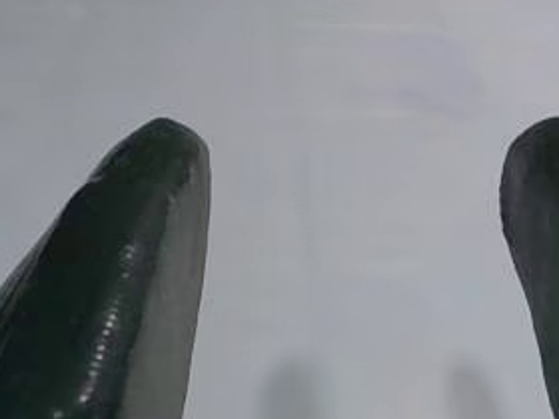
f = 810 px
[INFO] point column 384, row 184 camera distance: 34 centimeters.
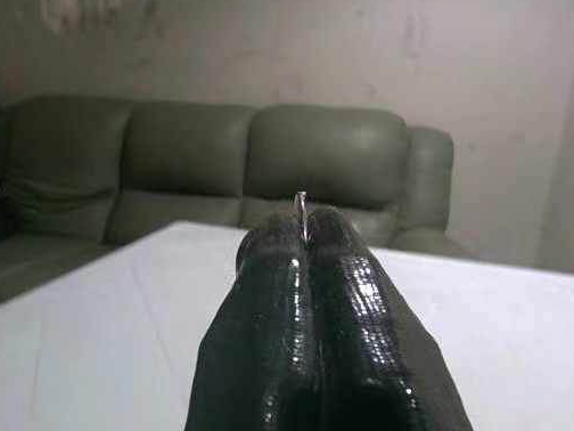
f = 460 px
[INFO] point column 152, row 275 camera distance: 61 centimeters.
